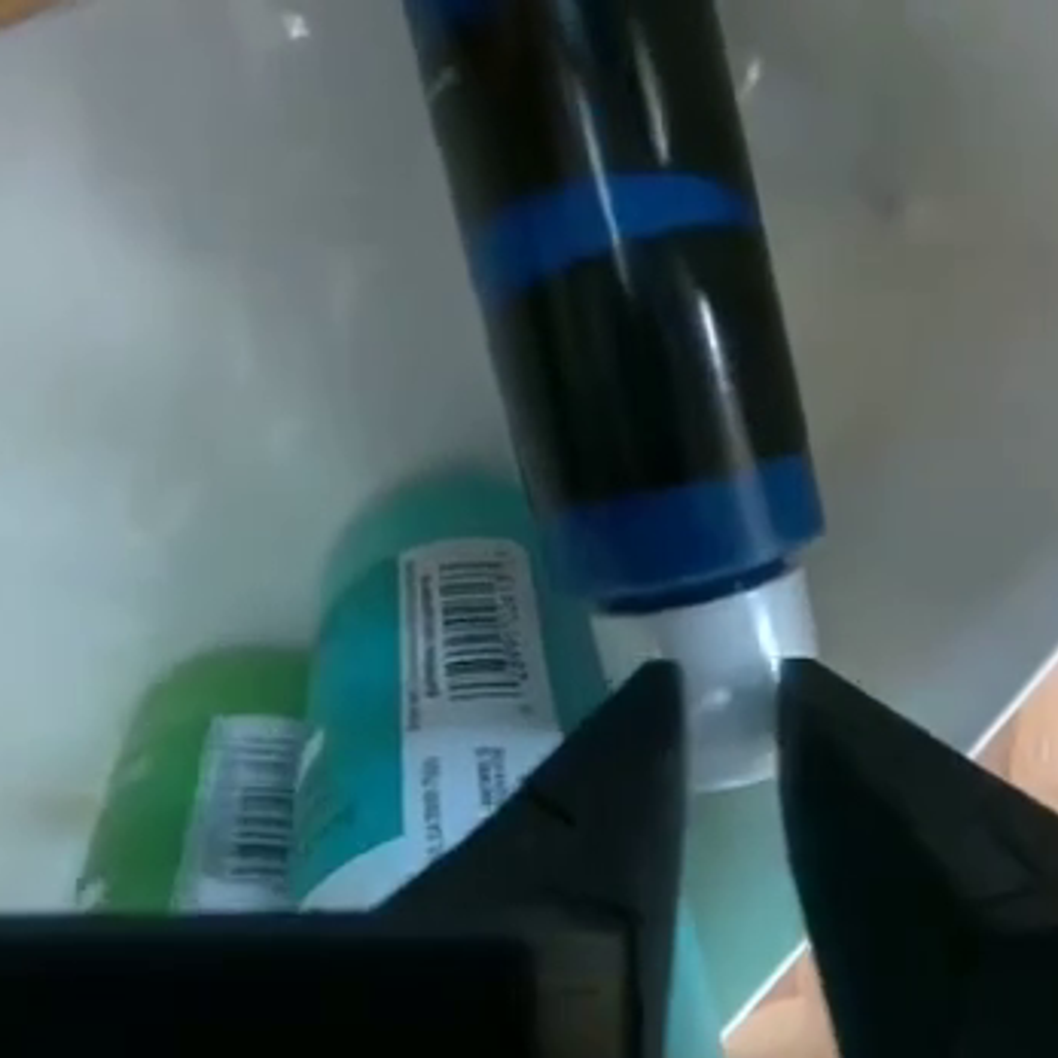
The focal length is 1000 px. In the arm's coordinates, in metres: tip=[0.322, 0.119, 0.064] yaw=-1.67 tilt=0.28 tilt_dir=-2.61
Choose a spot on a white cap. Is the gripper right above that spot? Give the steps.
White cap: at (733, 635)
Where the gripper would land: (753, 708)
Offset right in the image ≈ -0.002 m
Offset up in the image ≈ 0.009 m
Image right, in the arm's axes = (cos(yaw), sin(yaw)) = (cos(-1.67), sin(-1.67)) = (-0.099, -0.995)
Image up, in the arm's axes = (-sin(yaw), cos(yaw)) = (0.995, -0.099)
Move = offset right · image right + offset up · image up = -0.002 · (-0.099, -0.995) + 0.009 · (0.995, -0.099) = (0.009, 0.001) m
New position = tip + move = (0.322, 0.119) + (0.009, 0.001) = (0.331, 0.120) m
Length of the move = √(0.009² + 0.001²) = 0.009 m
Lined up (within 0.02 m)? 0.009 < 0.02, so yes
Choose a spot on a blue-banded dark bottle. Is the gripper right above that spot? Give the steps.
Blue-banded dark bottle: at (577, 86)
Where the gripper would land: (753, 708)
Offset right in the image ≈ -0.014 m
Offset up in the image ≈ 0.060 m
Image right, in the arm's axes = (cos(yaw), sin(yaw)) = (cos(-1.67), sin(-1.67)) = (-0.099, -0.995)
Image up, in the arm's axes = (-sin(yaw), cos(yaw)) = (0.995, -0.099)
Move = offset right · image right + offset up · image up = -0.014 · (-0.099, -0.995) + 0.060 · (0.995, -0.099) = (0.061, 0.008) m
New position = tip + move = (0.322, 0.119) + (0.061, 0.008) = (0.383, 0.127) m
Length of the move = √(0.061² + 0.008²) = 0.062 m
Lined up (within 0.02 m)? 0.062 ≥ 0.02, so no
